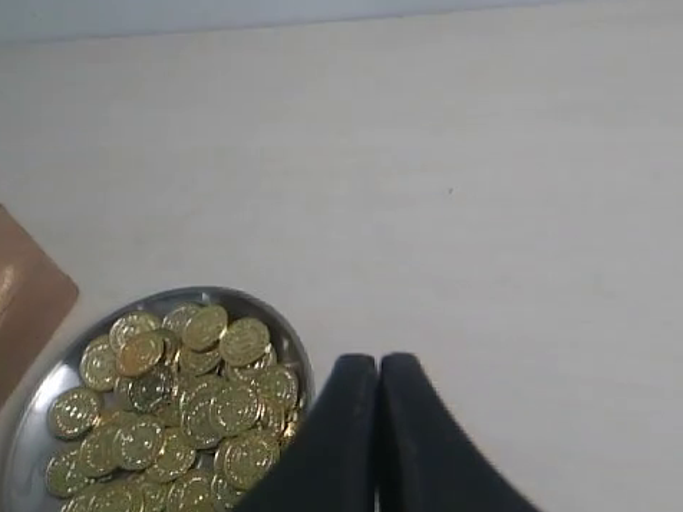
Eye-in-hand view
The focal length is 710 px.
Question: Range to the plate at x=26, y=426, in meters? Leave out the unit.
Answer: 0.477

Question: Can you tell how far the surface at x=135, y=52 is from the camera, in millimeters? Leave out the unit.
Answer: 732

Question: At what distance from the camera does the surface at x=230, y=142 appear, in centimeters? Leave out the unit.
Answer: 60.8

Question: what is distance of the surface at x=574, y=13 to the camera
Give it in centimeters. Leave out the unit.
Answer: 58.0

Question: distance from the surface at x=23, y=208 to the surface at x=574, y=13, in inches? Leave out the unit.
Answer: 19.8

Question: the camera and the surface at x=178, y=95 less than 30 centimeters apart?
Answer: Nope

